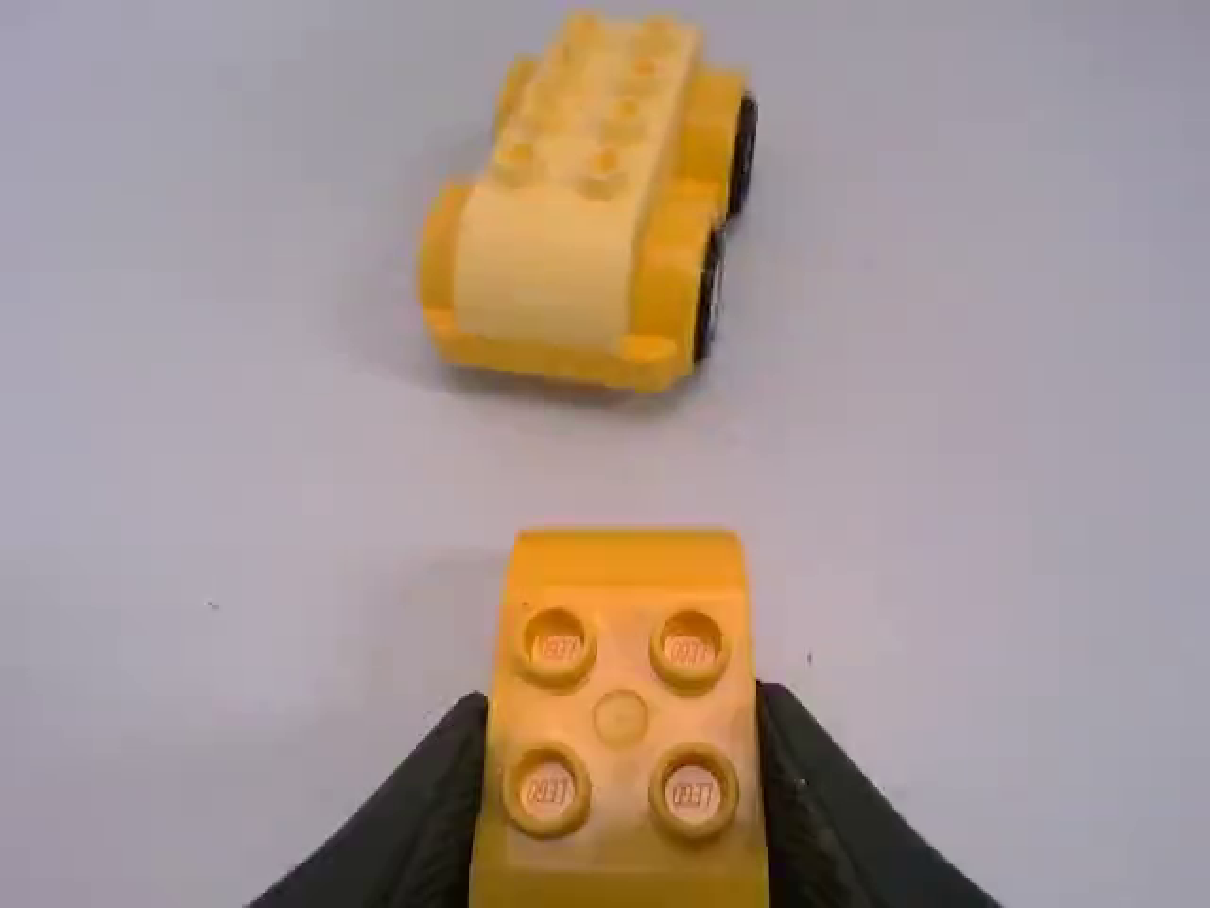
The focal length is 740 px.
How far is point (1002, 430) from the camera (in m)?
0.153
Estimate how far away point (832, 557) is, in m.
0.139
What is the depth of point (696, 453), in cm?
15.3
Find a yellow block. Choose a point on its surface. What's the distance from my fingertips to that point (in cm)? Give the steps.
Where the fingertips would meet: at (625, 729), depth ≈ 9.5 cm
Yellow block: at (624, 755), depth ≈ 8.4 cm
Ahead = object depth - fingertip depth = 8.4 - 9.5 = -1.1 cm
Right of the fingertips ≈ 0.0 cm
Down from the fingertips ≈ -0.1 cm
Distance = √(ahead² + right² + down²) = √((-1.1)² + 0.0² + (-0.1)²) = 1.1 cm
